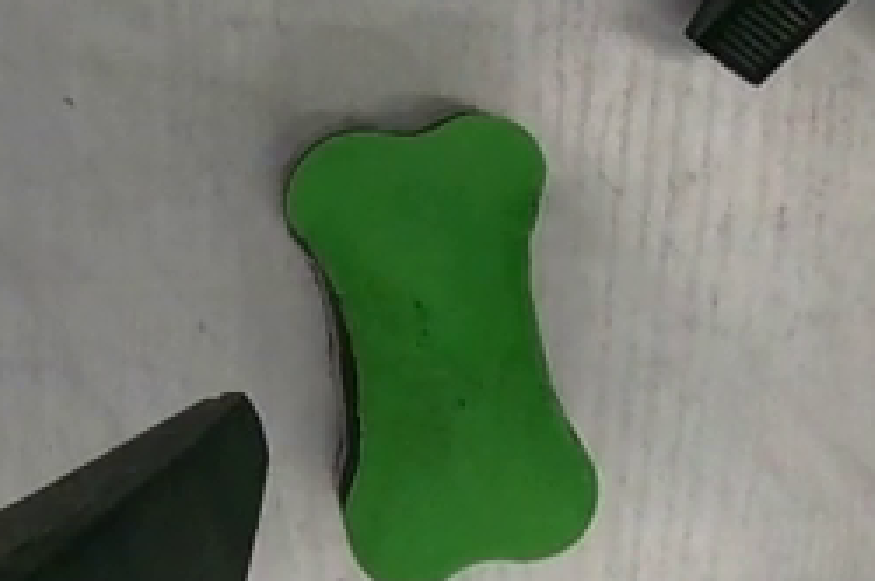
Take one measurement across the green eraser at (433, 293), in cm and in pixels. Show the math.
True size ≈ 6.7 cm
Endpoints: (407, 133), (478, 561)
Apparent size = √((478 − 407)² + (561 − 133)²) = 434 px
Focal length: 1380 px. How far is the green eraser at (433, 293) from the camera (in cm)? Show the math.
Depth = focal length × true size / apparent size = 1380 × 6.7 / 434 = 21.3 cm
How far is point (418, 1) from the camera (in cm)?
21.4
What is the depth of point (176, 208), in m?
0.209
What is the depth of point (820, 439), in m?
0.250
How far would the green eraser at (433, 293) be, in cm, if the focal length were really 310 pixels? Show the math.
Depth = focal length × true size / apparent size = 310 × 6.7 / 434 = 4.8 cm
